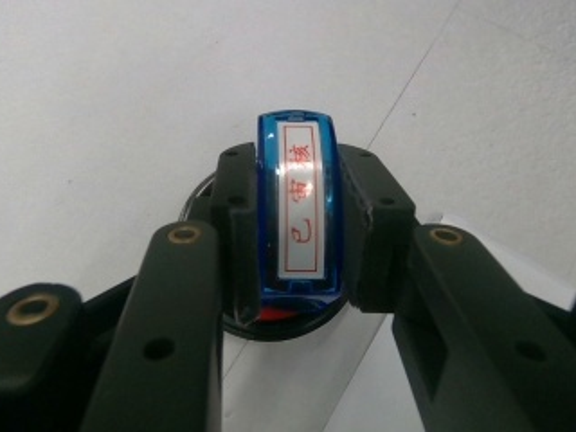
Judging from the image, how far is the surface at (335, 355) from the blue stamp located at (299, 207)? 7.5 centimetres
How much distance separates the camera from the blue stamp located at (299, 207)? 9.1 centimetres
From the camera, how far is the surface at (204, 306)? 6.0 centimetres
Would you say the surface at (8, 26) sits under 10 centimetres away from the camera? no
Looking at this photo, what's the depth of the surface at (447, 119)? 17.4 centimetres
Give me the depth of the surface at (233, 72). 17.6 centimetres
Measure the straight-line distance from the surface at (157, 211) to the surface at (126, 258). 2.2 centimetres
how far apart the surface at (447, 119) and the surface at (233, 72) 9.7 centimetres
